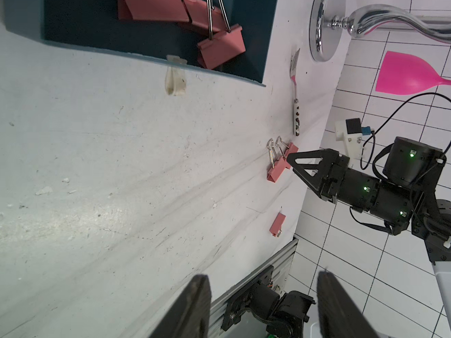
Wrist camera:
The arm's lateral step to align the jaws with the fork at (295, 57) is 2.8 inches to the right.
The approach depth from the fingertips to the fork is about 15.4 inches.
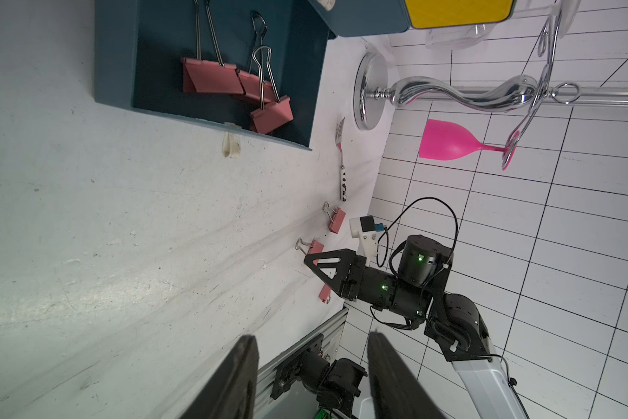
The arm's lateral step to align the jaws with the pink binder clip at (335, 219) is 2.7 inches to the right.
The approach depth from the fingertips to the pink binder clip at (335, 219) is about 15.8 inches.
